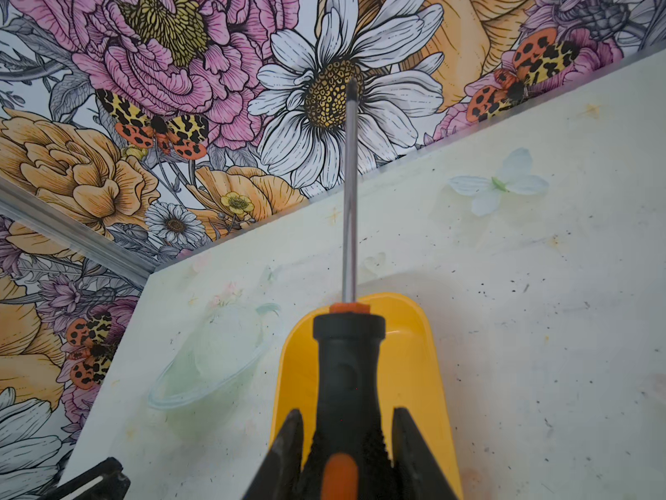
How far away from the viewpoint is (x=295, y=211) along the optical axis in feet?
1.822

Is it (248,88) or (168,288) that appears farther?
(168,288)

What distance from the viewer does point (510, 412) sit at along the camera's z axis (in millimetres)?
230

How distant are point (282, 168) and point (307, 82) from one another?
0.157 meters

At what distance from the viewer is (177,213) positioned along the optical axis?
2.089 ft

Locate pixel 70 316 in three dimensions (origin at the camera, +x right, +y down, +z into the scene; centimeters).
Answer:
(-54.8, 13.0, 61.6)

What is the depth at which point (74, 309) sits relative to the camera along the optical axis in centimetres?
62.6

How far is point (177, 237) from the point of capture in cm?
69.3

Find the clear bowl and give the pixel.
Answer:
(207, 368)

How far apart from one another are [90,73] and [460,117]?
1.830ft

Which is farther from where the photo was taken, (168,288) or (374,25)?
(168,288)

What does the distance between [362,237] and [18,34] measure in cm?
51.4

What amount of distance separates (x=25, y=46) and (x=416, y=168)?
56.0cm

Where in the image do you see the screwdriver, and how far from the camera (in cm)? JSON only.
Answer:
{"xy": [348, 359], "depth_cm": 8.6}

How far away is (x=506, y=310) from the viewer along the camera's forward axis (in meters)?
0.275

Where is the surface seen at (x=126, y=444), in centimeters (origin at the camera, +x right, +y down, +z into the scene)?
(-32.4, 28.7, 44.8)

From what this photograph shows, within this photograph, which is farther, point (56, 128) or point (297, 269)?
point (56, 128)

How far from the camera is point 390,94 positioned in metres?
0.434

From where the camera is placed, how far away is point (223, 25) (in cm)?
38.1
